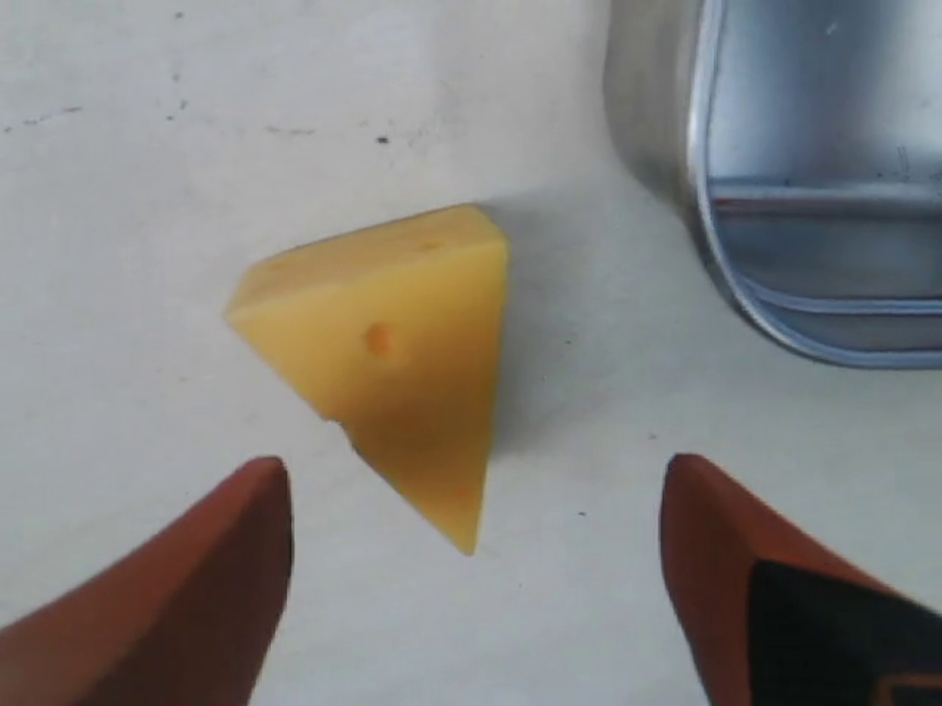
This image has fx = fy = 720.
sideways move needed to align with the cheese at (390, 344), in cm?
For the cheese at (390, 344): 1.5 centimetres to the left.
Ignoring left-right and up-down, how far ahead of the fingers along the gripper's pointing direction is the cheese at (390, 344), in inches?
Roughly 0.7 inches.
